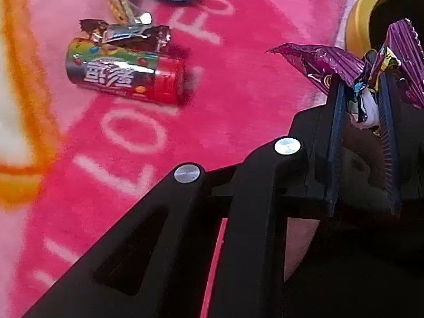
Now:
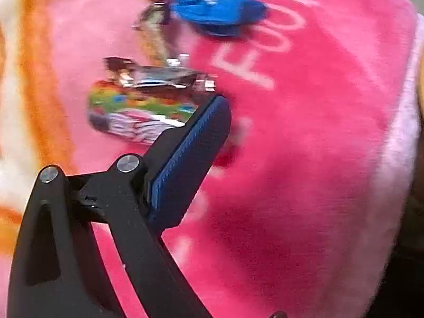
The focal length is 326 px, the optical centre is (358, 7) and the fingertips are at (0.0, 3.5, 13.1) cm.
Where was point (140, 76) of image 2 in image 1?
[110, 33]
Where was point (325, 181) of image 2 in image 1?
[265, 118]
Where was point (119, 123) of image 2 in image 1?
[94, 71]
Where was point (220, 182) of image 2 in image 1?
[177, 119]
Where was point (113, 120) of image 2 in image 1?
[89, 68]
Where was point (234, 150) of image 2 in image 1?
[188, 93]
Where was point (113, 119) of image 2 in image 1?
[89, 68]
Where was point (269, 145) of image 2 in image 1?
[218, 89]
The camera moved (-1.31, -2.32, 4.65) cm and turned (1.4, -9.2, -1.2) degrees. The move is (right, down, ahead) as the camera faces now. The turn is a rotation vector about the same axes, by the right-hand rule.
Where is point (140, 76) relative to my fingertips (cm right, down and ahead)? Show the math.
Match in image 1: (110, 33)
Lens distortion: too large to triangulate
Depth by eye ≈ 16.4 cm
Right of the camera ≈ -13.4 cm
Down from the camera ≈ 4.2 cm
From the fingertips = (right, down, depth) - fingertips = (-13.4, 4.2, 16.4) - (0.0, 3.5, 13.1) = (-13.4, 0.7, 3.3) cm
Between the fingers? no
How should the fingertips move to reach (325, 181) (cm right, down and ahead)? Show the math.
Match in image 1: (265, 118)
Lens distortion: too large to triangulate
Depth by eye ≈ 18.6 cm
Right of the camera ≈ -2.1 cm
Down from the camera ≈ 11.1 cm
From the fingertips = (right, down, depth) - fingertips = (-2.1, 11.1, 18.6) - (0.0, 3.5, 13.1) = (-2.1, 7.6, 5.5) cm
Between the fingers? no
